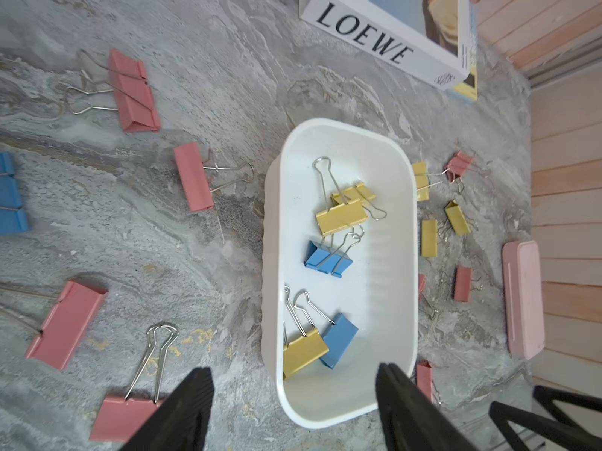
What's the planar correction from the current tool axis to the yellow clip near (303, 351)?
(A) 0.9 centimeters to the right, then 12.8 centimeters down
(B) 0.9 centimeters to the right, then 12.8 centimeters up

A

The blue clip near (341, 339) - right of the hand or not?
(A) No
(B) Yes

B

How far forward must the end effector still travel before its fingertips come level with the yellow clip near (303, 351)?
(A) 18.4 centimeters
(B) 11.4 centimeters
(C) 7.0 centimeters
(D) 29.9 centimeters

B

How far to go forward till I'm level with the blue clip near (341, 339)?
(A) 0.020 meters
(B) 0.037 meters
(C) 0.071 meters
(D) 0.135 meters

D

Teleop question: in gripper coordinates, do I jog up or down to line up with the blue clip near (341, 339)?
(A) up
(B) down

B

